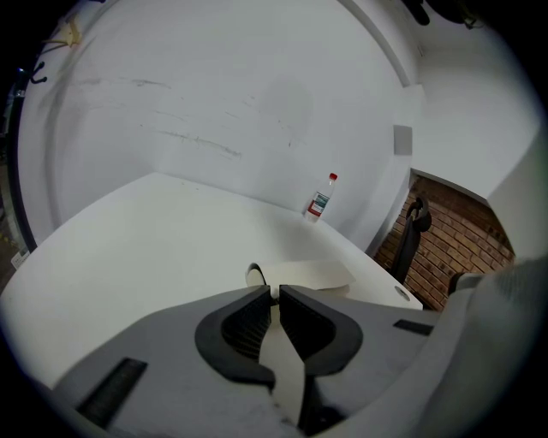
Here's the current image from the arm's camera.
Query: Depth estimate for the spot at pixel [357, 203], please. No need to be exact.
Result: 0.82 m
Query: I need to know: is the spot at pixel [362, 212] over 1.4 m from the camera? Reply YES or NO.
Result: NO
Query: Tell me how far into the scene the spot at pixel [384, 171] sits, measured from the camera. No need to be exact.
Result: 0.81 m
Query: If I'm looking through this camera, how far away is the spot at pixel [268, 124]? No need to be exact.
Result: 0.42 m
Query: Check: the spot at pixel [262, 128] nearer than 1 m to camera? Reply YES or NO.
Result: YES
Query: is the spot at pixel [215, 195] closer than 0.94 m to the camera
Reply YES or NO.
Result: YES
